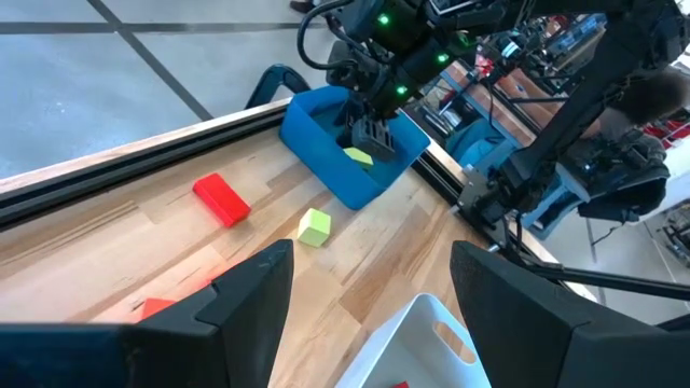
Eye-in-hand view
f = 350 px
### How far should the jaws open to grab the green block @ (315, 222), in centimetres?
3.9

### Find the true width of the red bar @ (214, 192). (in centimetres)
3.1

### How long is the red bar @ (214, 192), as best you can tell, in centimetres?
6.5

